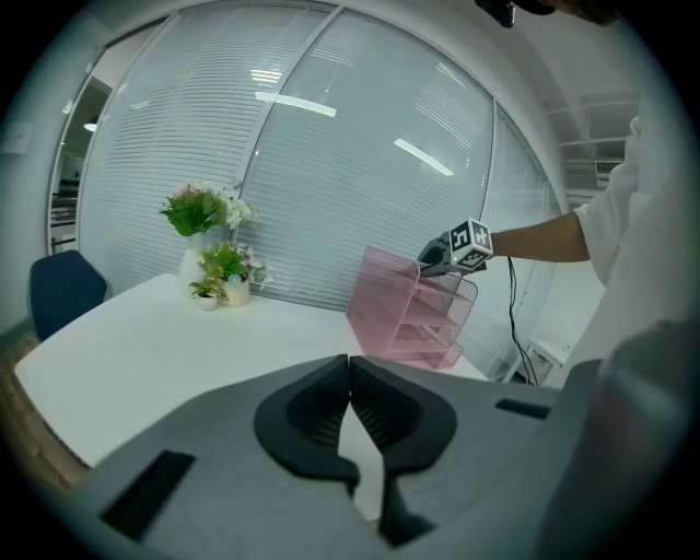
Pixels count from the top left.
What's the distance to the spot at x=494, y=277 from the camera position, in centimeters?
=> 93.4 cm
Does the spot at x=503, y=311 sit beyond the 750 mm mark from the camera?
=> yes
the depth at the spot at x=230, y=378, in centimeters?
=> 23.9 cm
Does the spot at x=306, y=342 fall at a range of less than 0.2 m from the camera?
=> no
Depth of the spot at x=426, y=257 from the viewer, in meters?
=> 0.416 m
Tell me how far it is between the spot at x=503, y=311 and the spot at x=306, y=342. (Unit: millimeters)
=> 1581 mm
